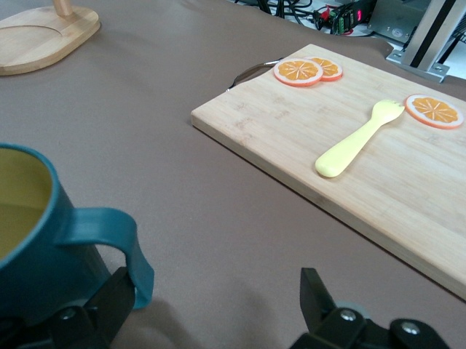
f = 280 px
**Suppose the lens is sharp at the distance of the cup. Is the handle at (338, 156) blurry from being behind the focus or in front of the focus? Format: JSON**
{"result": "behind the focus"}

**After a horizontal flip (left swapped with right), which half of the image would the handle be in, left or right? Format: JSON**
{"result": "left"}

**If the column index for the cup were accidentally copied from the handle, would it be too small or too large, with columns numbered left to right? Format: JSON**
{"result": "too large"}

**Suppose the handle and the cup traded spots. Would the handle then be farther from the camera than the cup? Format: JSON**
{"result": "no"}

**Tearing strips off a print of this image starting at its top, which of the cup or the handle is torn away first? Format: JSON**
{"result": "the handle"}

**Suppose someone pokes the cup so it slides left in the picture; does it go toward the centre or away from the centre of the frame? Format: JSON**
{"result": "away from the centre"}

